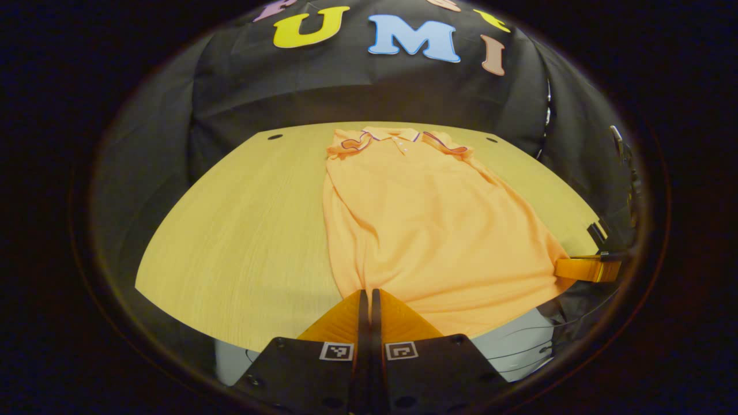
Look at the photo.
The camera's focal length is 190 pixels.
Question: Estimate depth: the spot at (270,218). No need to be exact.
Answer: Looks like 9 in.

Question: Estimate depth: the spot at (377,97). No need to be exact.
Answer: Looks like 24 in.

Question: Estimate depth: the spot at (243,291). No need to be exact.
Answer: Looks like 6 in.

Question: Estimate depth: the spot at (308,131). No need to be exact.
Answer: Looks like 23 in.

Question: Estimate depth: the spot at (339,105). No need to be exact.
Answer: Looks like 25 in.

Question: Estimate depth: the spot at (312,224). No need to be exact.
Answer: Looks like 9 in.

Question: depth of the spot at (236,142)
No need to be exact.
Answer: I'd estimate 27 in.

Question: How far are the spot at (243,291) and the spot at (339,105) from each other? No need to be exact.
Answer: About 30 in.

